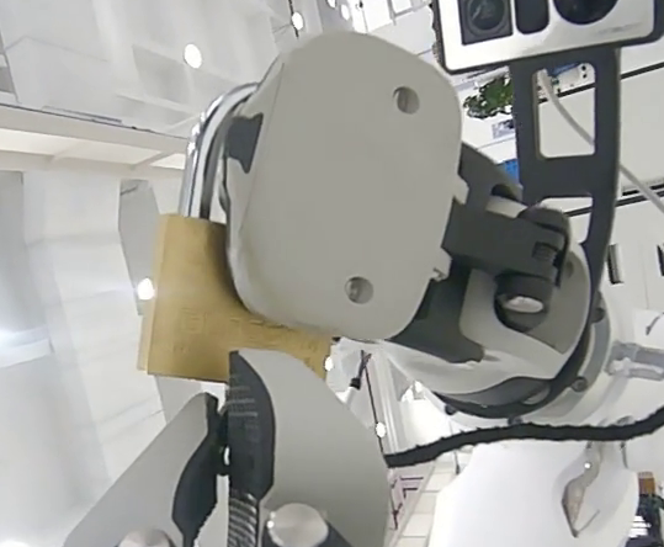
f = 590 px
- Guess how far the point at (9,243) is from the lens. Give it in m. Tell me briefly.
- Somewhere near 3.305 m.
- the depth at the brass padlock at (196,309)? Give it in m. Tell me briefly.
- Roughly 0.130 m.
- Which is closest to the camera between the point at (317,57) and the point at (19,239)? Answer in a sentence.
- It's the point at (317,57).
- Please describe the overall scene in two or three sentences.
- A light grey and black robotic gripper holds a padlock with a gold-coloured body and a shiny metal shackle, while the fingers of another gripper extend into view from the bottom edge. The robotic arm behind it has dark joints, a black cable and a device with round lenses mounted above. The background is a bright, mostly white interior with ceiling lights and a little green foliage.
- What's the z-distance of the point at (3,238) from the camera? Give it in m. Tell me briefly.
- Approximately 3.266 m.
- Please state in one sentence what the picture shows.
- The picture shows a padlock held by a robotic gripper, with the fingers of a second gripper close by in a bright white room.
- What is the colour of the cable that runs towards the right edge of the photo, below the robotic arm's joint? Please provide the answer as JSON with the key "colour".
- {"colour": "black"}
